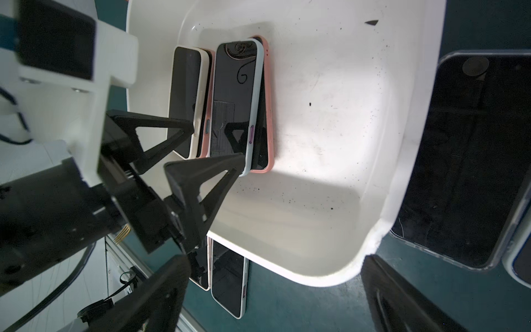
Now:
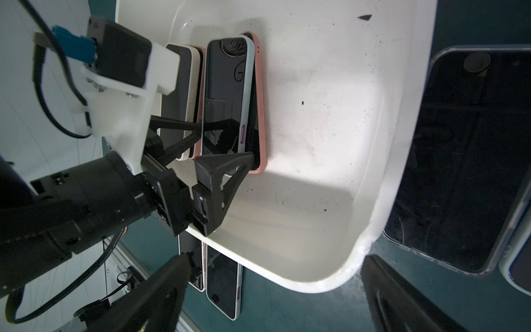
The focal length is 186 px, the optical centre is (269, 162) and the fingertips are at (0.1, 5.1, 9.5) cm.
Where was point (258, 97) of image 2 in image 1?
[267, 98]
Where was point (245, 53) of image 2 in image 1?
[252, 56]
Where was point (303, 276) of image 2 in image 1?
[313, 270]
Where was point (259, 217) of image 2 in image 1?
[266, 215]
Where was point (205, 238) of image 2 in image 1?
[213, 235]
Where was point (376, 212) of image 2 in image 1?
[386, 207]
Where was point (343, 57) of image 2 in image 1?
[350, 61]
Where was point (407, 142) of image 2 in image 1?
[416, 140]
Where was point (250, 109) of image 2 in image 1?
[258, 110]
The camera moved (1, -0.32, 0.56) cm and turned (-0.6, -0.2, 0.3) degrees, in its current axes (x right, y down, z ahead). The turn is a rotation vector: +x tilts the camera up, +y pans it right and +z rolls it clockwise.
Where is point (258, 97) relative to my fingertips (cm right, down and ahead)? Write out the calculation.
Same point in image 1: (267, 98)
Lens distortion: small
With the camera's turn undone = (267, 98) rotated by (0.6, 0.2, -0.3) degrees = (267, 96)
Parallax in x = 267 - 258 = 9 px, too small to triangulate
Depth ~ 21.1 cm
Right of the camera ~ -1.2 cm
Down from the camera ~ -6.8 cm
Offset = (right, down, depth) - fingertips = (-1.2, -6.8, 21.1) - (0.1, 5.1, 9.5) = (-1.3, -11.9, 11.6) cm
Is that point where the fingertips would close? no
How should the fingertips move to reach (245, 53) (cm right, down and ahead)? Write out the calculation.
Same point in image 1: (252, 56)
Lens distortion: small
With the camera's turn undone = (252, 56) rotated by (0.6, 0.2, -0.3) degrees = (252, 54)
Parallax in x = 252 - 245 = 7 px, too small to triangulate
Depth ~ 19.6 cm
Right of the camera ~ -2.5 cm
Down from the camera ~ -10.6 cm
Offset = (right, down, depth) - fingertips = (-2.5, -10.6, 19.6) - (0.1, 5.1, 9.5) = (-2.6, -15.7, 10.1) cm
Is that point where the fingertips would close? no
